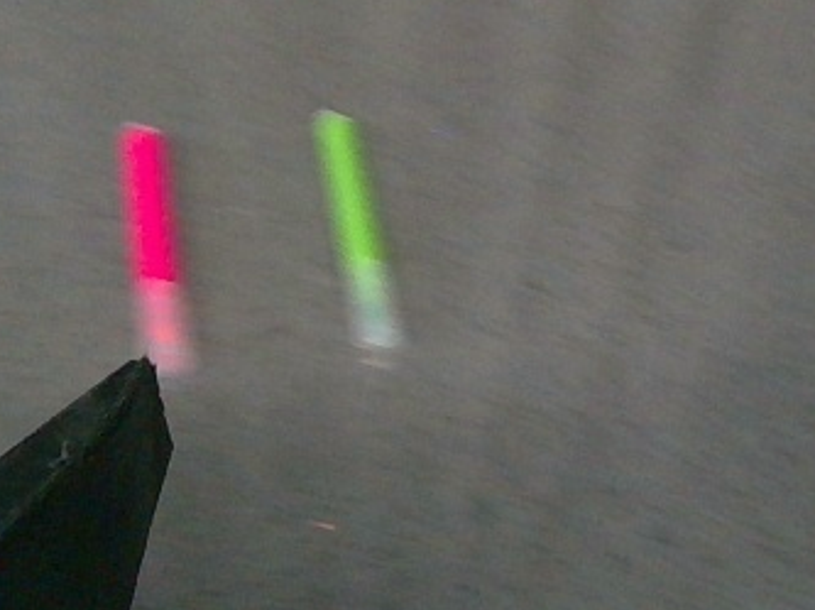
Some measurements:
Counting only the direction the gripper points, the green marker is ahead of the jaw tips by 27 cm.
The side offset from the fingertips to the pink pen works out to 15 cm to the left.
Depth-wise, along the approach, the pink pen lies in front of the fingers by 30 cm.
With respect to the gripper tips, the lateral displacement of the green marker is 6 cm to the left.
